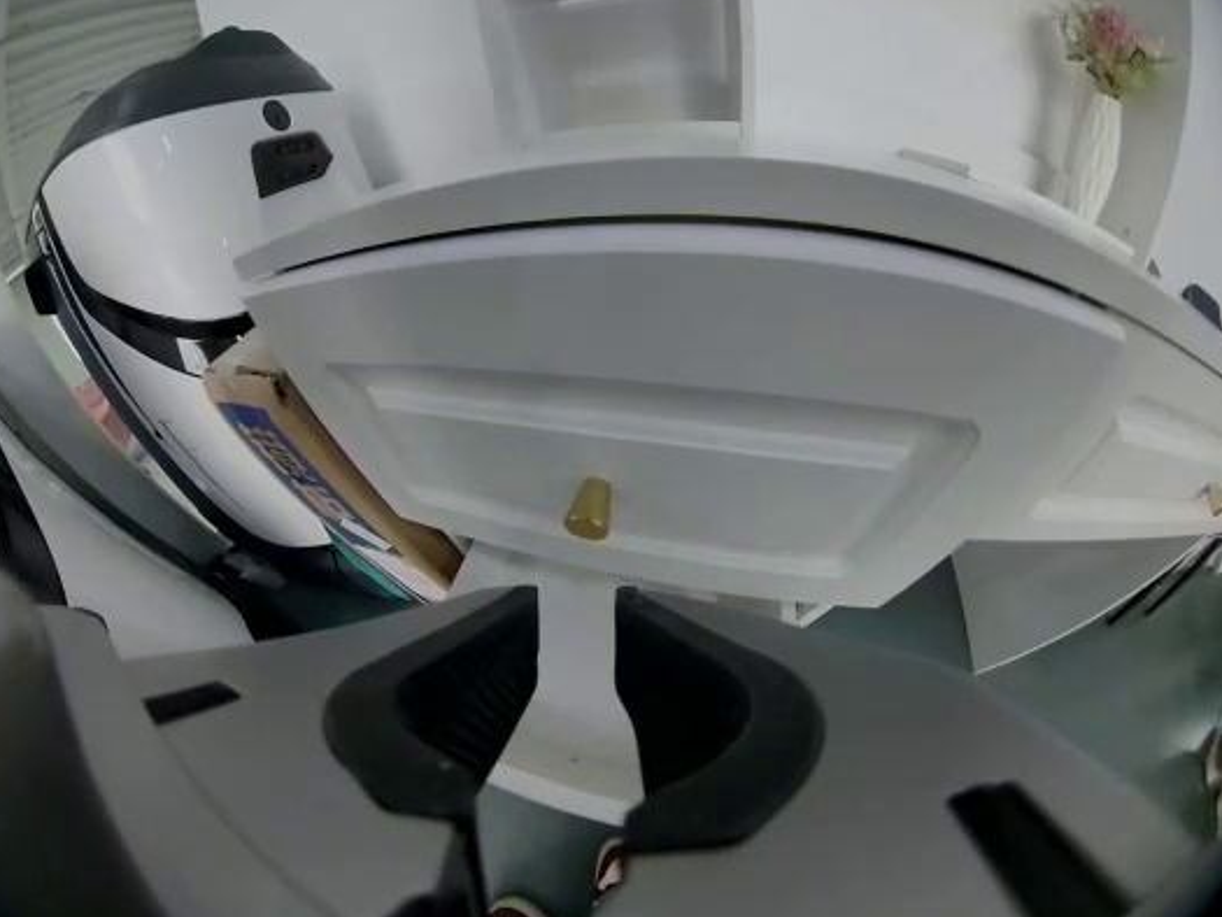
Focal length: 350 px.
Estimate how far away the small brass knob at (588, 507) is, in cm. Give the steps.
Physical size ≈ 2.7 cm
Endpoints: (584, 539), (592, 477)
Apparent size = √((592 − 584)² + (539 − 477)²) = 63 px
Distance from the camera = focal length × physical size ÷ apparent size = 350 × 2.7 ÷ 63 = 15.0 cm
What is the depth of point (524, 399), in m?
0.142
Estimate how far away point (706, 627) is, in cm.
7.1
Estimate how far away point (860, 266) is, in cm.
7.0
